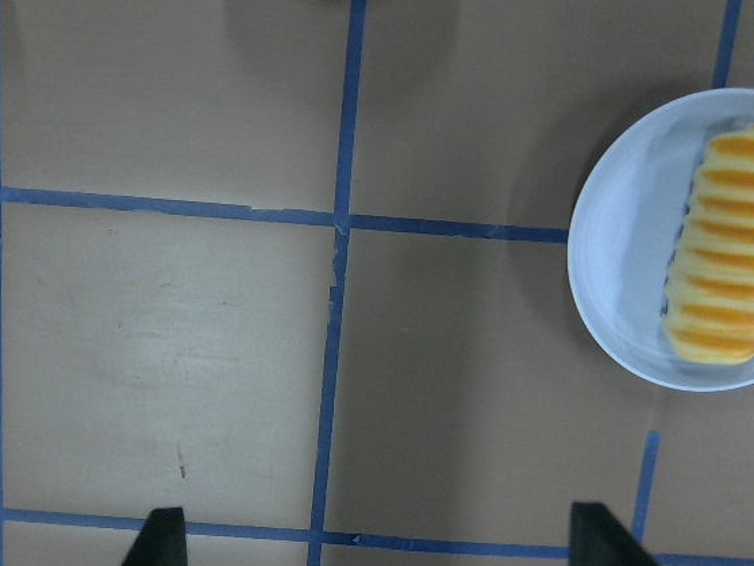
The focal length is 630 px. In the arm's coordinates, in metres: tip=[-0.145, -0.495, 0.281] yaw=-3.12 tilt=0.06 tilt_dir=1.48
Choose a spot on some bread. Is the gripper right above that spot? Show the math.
Bread: at (710, 277)
Where the gripper would land: (345, 305)
Offset right in the image ≈ 0.233 m
Offset up in the image ≈ 0.024 m
Image right, in the arm's axes = (cos(yaw), sin(yaw)) = (cos(-3.12), sin(-3.12)) = (-1.000, -0.022)
Image up, in the arm's axes = (-sin(yaw), cos(yaw)) = (0.022, -1.000)
Move = offset right × image right + offset up × image up = 0.233 × (-1.000, -0.022) + 0.024 × (0.022, -1.000) = (-0.232, -0.029) m
New position = tip + move = (-0.145, -0.495) + (-0.232, -0.029) = (-0.377, -0.524) m
Length of the move = √((-0.232)² + (-0.029)²) = 0.234 m
Lined up (within 0.02 m)? 0.234 ≥ 0.02, so no
